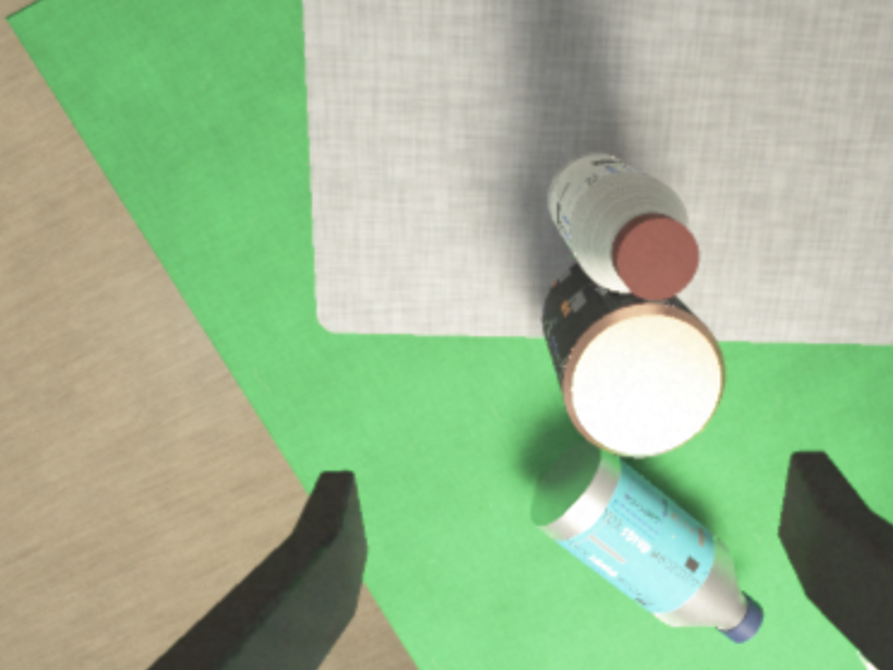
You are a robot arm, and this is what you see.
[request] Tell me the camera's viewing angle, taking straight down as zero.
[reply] 18 deg
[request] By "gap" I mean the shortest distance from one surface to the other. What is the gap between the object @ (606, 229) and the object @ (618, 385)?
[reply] 7 millimeters
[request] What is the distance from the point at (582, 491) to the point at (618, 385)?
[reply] 101 millimeters
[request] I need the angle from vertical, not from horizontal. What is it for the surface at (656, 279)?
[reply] 90 deg
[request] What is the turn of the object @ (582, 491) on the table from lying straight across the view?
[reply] 40 deg
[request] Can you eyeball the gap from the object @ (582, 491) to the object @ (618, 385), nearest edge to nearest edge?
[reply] 31 millimeters
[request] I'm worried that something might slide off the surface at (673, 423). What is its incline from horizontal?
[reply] 0 deg
